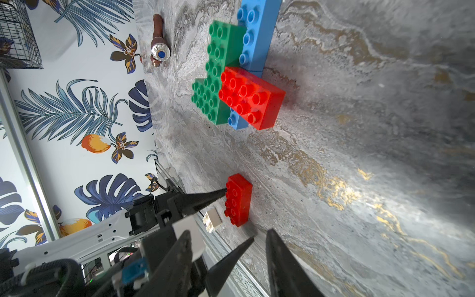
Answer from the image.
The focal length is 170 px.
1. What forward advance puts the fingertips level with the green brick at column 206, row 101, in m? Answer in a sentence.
The gripper's remaining advance to be level with the green brick at column 206, row 101 is 0.137 m.
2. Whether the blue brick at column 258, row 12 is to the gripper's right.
Yes.
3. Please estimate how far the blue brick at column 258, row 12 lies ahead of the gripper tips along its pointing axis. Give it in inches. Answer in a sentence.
Depth-wise, along the approach, the blue brick at column 258, row 12 lies in front of the fingers by 4.4 in.
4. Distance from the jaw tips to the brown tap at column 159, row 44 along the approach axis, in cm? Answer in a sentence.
Depth-wise, along the approach, the brown tap at column 159, row 44 lies in front of the fingers by 33.2 cm.
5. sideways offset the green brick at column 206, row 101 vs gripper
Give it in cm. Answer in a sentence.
The TCP must translate sideways to align with the green brick at column 206, row 101, by 3.0 cm left.
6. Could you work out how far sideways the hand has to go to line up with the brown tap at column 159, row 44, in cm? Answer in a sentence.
Lining my fingers up with the brown tap at column 159, row 44 takes a sideways move of 15.1 cm left.
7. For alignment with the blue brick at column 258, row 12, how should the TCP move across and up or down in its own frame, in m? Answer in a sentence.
In the gripper's own frame, pointing the fingers straight at the blue brick at column 258, row 12 calls for a shift of 0.022 m right and 0.119 m up.
